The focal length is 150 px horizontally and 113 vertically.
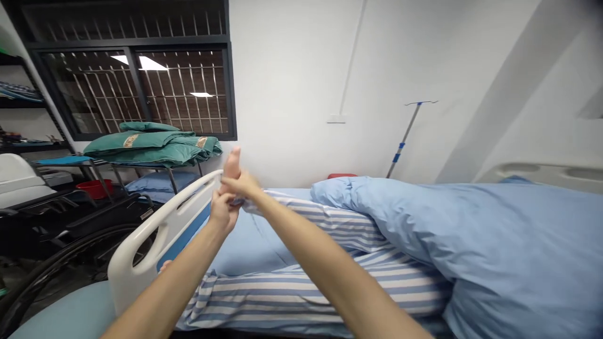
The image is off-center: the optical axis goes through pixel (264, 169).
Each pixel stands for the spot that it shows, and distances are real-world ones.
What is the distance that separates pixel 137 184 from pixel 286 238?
1131 millimetres

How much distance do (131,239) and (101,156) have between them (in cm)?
74.9

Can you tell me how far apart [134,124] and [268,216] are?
0.855m

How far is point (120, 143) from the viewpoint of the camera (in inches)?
27.95

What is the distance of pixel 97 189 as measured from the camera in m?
1.068

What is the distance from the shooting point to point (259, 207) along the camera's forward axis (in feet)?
1.217

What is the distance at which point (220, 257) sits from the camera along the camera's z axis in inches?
20.07

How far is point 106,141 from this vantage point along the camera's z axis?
2.355 feet

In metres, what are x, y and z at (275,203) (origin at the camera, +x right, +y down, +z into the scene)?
(0.029, 0.117, 0.380)

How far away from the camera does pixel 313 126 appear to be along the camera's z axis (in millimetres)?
977

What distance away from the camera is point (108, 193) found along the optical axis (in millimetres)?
895

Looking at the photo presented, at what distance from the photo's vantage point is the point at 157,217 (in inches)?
16.56

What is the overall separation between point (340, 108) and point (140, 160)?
1192 millimetres

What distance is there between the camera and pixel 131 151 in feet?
2.525

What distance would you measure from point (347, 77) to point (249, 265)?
3.980 ft

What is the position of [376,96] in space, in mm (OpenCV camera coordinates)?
(588, -500, 761)

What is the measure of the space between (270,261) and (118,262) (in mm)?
425

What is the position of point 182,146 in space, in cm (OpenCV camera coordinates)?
(-44.6, -15.9, 79.6)
